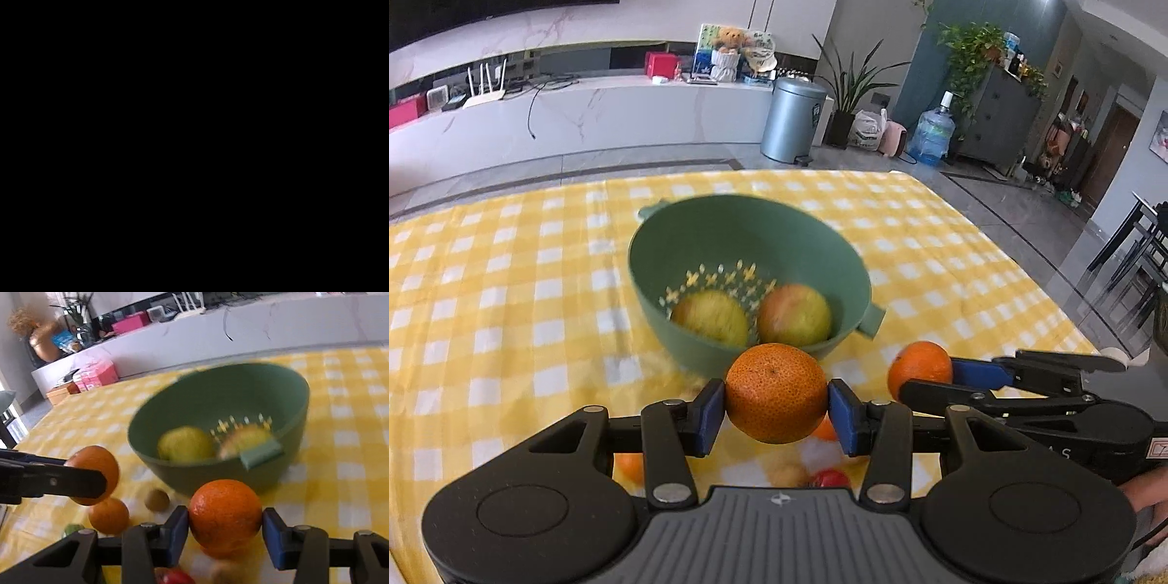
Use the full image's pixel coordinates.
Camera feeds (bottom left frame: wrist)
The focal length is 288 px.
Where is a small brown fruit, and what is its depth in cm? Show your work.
Location: (156, 500)
Endpoints: (151, 490), (162, 511)
Span in pixels = √((162 - 151)² + (511 - 490)²) = 24 px
Real span ≈ 2.5 cm
Distance from the camera = focal length × real span / span in pixels = 288 × 2.5 / 24 = 30.0 cm
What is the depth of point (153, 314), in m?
1.891
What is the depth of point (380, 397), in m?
0.364
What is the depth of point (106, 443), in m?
0.447
